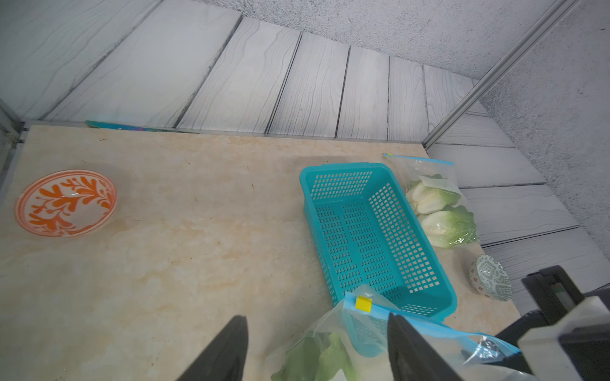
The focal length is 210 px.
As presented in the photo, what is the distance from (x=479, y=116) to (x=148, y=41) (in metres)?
0.907

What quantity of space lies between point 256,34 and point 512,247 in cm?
87.8

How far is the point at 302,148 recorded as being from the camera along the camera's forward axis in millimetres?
628

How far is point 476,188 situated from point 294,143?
63.3cm

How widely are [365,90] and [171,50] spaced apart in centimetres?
46.1

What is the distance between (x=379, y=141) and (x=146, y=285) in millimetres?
752

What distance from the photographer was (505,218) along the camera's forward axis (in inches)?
26.10

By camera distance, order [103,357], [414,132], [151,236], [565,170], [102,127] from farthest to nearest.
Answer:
[414,132] > [565,170] > [102,127] > [151,236] > [103,357]

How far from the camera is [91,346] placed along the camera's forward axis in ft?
0.995

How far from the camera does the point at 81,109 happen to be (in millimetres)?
426

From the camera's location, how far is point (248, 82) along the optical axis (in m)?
0.485

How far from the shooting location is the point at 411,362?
71mm

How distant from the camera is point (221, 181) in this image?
0.490 metres

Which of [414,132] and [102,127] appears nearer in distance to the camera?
[102,127]

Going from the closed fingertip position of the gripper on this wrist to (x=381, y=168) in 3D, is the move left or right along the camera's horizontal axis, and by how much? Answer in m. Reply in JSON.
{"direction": "right", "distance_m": 0.172}

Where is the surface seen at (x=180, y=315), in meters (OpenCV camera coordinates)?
(-0.219, 0.177, 0.354)

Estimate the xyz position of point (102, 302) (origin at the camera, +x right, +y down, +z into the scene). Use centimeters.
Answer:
(-32.5, 14.6, 32.8)

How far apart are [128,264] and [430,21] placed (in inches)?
30.64

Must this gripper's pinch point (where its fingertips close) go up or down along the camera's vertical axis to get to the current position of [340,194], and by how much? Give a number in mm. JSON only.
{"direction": "up", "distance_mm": 67}

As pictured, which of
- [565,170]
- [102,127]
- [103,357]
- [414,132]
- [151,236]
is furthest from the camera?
[414,132]

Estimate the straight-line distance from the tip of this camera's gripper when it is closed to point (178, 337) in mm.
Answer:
360

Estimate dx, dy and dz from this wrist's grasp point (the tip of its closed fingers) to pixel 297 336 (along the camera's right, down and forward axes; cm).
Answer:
(-2.8, 18.4, 30.1)

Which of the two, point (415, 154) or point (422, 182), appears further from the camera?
point (415, 154)

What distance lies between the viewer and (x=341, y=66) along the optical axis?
52.6 centimetres

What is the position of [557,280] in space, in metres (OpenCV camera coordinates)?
(0.187, 0.056, 0.161)

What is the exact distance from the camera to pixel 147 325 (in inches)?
13.13

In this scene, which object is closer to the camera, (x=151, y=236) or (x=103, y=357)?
(x=103, y=357)
